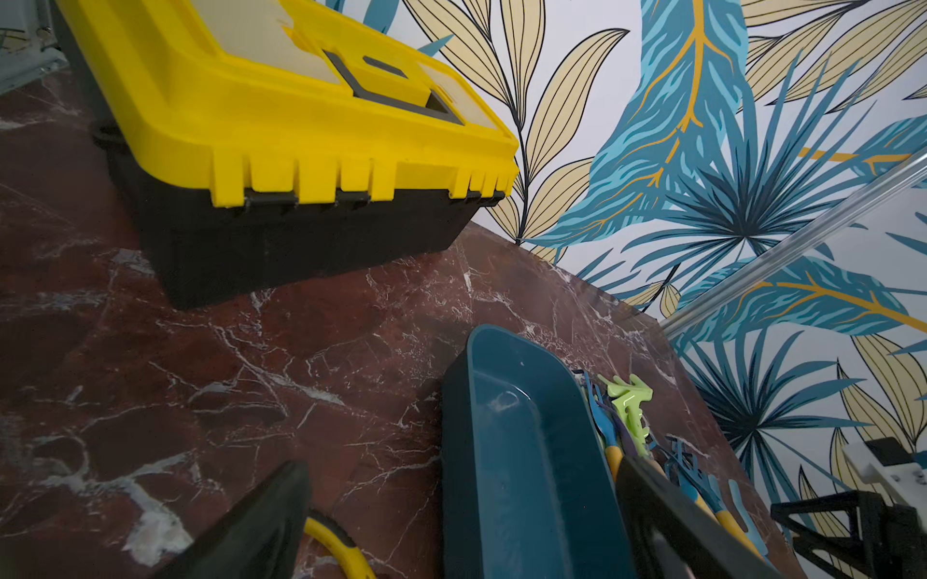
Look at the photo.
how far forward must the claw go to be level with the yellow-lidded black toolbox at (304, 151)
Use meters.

About 0.139 m.

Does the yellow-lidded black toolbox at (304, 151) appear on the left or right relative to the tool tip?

Left.

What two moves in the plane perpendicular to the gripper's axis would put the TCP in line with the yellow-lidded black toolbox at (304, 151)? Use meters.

0.092 m to the left, then 0.069 m up.

